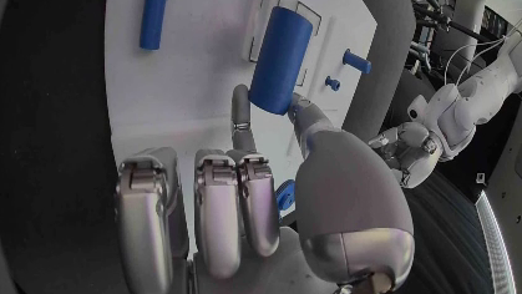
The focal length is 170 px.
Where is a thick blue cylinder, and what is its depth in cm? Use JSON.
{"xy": [288, 34], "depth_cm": 10.7}
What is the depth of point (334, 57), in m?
0.226
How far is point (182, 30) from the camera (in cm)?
10.5
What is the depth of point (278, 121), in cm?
21.6
